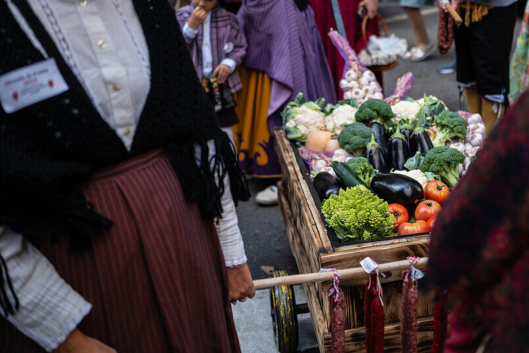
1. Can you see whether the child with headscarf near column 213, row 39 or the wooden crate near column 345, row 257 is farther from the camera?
the child with headscarf
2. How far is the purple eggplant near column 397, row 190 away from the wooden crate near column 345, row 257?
0.42 m
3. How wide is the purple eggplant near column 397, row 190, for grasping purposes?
0.10 m
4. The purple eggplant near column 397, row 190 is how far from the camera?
3.03 m
